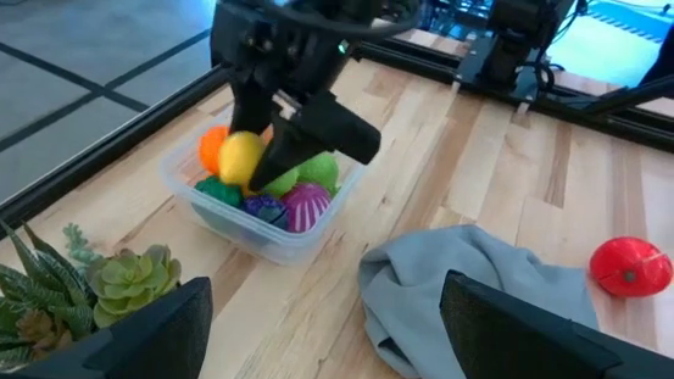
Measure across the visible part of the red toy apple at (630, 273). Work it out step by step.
True size: about 5.5 cm
Edges: (630, 238), (630, 296)
Size in pixels = 296 - 238 = 58 px
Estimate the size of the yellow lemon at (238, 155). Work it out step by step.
True size: about 4.9 cm
Edges: (225, 183), (250, 133)
Size in pixels = sqrt((250 - 225)^2 + (183 - 133)^2) = 56 px
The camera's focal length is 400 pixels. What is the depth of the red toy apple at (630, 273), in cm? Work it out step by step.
Distance = focal length * true size / size in pixels = 400 * 5.5 / 58 = 37.9 cm
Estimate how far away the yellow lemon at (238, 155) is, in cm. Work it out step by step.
Distance = focal length * true size / size in pixels = 400 * 4.9 / 56 = 35.0 cm
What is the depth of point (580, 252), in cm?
42.1
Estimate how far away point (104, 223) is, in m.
0.405
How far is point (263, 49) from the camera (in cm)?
27.4
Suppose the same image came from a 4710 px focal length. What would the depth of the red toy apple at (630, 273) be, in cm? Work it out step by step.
Distance = focal length * true size / size in pixels = 4710 * 5.5 / 58 = 446.6 cm
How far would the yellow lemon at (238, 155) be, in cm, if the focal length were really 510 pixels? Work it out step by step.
Distance = focal length * true size / size in pixels = 510 * 4.9 / 56 = 44.6 cm
